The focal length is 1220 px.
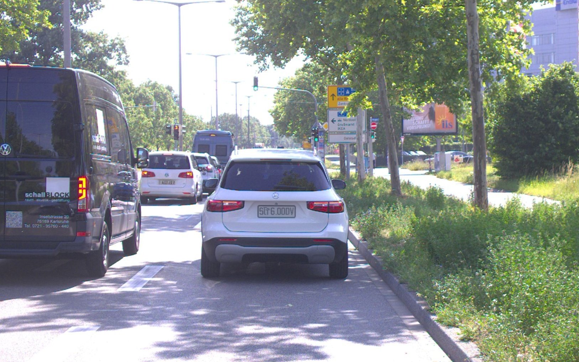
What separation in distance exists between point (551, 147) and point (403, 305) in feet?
131

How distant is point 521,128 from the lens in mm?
52506

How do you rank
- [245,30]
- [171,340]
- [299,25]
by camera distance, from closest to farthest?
[171,340] < [299,25] < [245,30]

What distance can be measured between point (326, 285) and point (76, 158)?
335cm

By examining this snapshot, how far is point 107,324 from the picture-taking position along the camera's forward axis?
36.5 ft

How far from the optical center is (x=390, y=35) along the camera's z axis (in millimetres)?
33933

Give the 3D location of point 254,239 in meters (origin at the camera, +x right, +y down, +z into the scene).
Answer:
(-0.42, 0.68, 14.33)

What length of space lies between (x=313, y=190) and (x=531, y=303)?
20.1ft

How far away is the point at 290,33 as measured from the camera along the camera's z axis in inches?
2084

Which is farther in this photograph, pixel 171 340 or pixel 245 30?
pixel 245 30

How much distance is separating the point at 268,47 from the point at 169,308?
51055mm

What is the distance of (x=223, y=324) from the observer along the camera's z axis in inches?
435

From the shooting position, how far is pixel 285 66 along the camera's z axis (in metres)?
65.0

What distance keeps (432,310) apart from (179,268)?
238 inches

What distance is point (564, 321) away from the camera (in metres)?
8.14

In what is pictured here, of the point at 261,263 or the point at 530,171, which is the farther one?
the point at 530,171

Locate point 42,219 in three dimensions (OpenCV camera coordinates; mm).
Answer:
(-2735, 427, 13598)

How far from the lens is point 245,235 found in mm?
14394

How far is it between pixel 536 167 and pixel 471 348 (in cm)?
4461

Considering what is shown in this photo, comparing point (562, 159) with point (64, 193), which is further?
point (562, 159)

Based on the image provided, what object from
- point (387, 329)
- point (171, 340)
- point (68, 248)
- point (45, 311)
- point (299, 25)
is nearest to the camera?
point (171, 340)

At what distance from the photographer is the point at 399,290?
14186 millimetres

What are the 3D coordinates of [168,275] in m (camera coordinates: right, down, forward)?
(-1.50, 1.17, 15.23)
